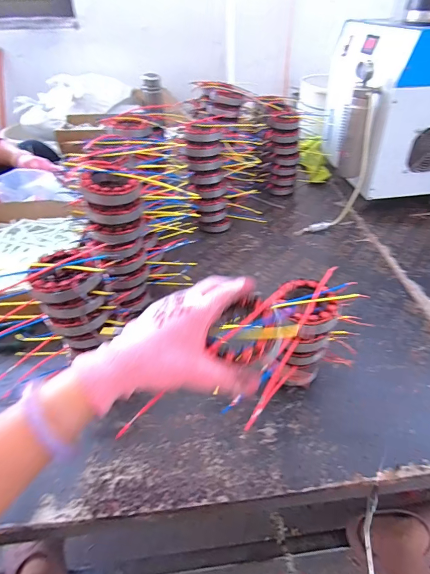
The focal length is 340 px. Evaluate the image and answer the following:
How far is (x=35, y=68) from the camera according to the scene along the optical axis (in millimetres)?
1677

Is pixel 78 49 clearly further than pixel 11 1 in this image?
Yes

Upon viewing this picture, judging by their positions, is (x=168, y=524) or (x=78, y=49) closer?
(x=168, y=524)

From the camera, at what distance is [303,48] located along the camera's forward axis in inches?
50.53

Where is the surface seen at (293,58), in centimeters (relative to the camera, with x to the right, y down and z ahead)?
(32.8, -94.9, 131.4)

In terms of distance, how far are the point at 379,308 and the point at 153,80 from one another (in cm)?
119.3

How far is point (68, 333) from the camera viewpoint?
493 mm

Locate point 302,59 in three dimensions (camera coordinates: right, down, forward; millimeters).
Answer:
(364, -941, 1306)

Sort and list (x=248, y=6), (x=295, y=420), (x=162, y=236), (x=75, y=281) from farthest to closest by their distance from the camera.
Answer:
(x=248, y=6) > (x=162, y=236) > (x=295, y=420) > (x=75, y=281)

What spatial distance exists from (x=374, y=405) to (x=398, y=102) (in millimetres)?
650

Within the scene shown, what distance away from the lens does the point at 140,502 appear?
42.9 centimetres

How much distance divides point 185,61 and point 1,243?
1547 millimetres

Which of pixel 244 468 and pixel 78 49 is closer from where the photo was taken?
pixel 244 468

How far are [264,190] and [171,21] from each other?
133.4cm

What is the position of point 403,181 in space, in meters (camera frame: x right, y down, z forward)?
(0.490, -0.274, 0.824)

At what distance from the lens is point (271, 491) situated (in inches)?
16.71

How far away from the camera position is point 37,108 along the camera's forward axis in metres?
1.456

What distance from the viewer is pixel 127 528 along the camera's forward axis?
0.845m

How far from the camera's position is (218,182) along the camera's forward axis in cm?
80.0

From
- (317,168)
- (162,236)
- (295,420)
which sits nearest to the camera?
(295,420)

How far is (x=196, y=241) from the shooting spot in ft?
2.653

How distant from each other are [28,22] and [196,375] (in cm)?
197.4

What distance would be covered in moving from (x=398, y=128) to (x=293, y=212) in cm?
32.2
